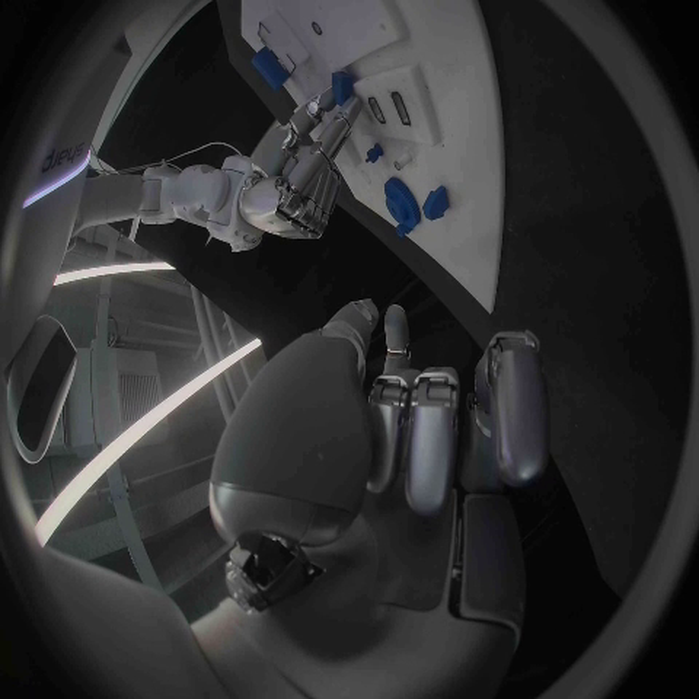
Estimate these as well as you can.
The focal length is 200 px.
Q: Give a pixel on any board, and its distance along the optical axis in m.
A: (452,175), 0.12 m
Q: farther from camera: pixel (431,224) or pixel (254,325)?
A: pixel (254,325)
Q: Depth estimate for pixel (523,293), please. (in m)
A: 0.13 m
